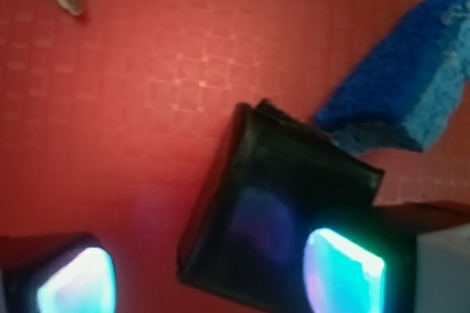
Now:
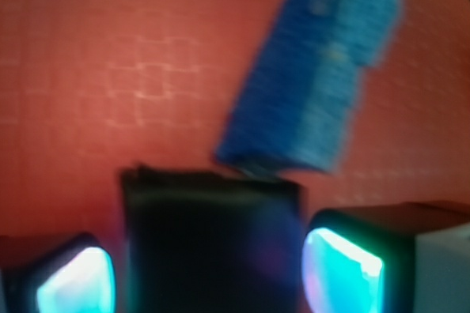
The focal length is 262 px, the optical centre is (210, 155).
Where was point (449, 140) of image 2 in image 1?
out of view
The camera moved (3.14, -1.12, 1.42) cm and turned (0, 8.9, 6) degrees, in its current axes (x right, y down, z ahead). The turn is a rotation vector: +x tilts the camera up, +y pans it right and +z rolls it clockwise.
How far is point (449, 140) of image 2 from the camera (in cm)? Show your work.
Same point in image 1: out of view, so can't triangulate
Depth by eye ≈ 10.1 cm
